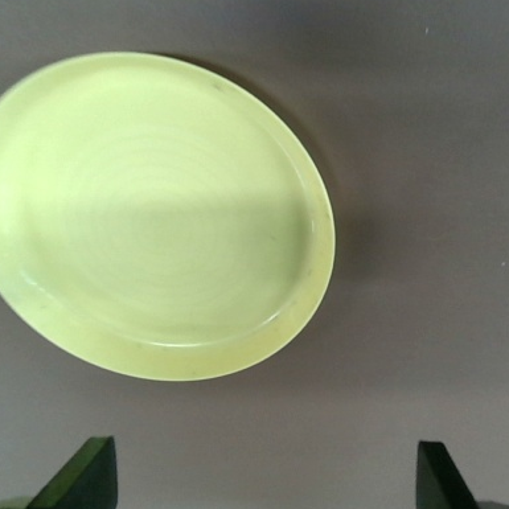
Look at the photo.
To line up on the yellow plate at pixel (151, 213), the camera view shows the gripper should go up.
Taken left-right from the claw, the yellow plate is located 0.069 meters to the left.
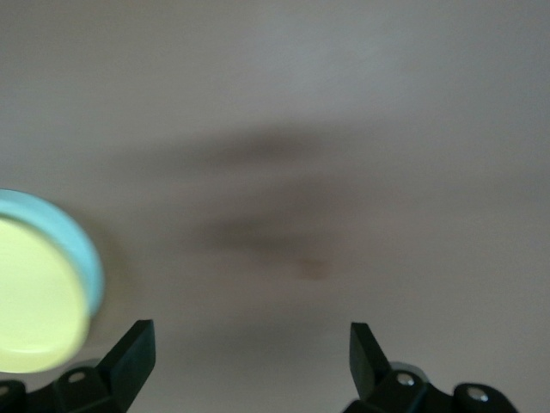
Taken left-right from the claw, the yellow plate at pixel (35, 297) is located 0.242 meters to the left.
